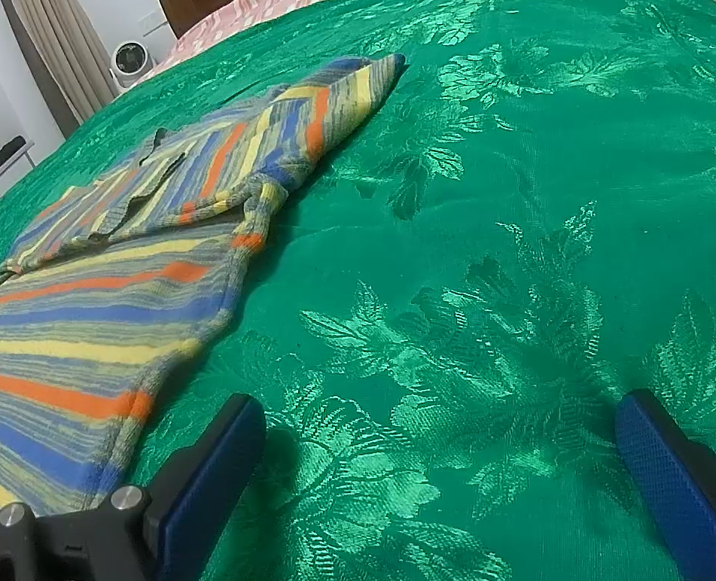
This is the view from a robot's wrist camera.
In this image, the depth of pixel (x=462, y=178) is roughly 17 centimetres.
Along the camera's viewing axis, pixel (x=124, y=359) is 17 centimetres out.
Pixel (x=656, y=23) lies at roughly 22 centimetres from the camera.
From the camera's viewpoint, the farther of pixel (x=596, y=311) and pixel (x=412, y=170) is pixel (x=412, y=170).
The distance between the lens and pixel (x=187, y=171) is 30 centimetres.
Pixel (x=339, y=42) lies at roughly 46 centimetres from the camera.
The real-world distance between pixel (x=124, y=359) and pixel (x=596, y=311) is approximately 17 centimetres.
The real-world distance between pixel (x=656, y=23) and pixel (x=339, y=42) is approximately 34 centimetres.
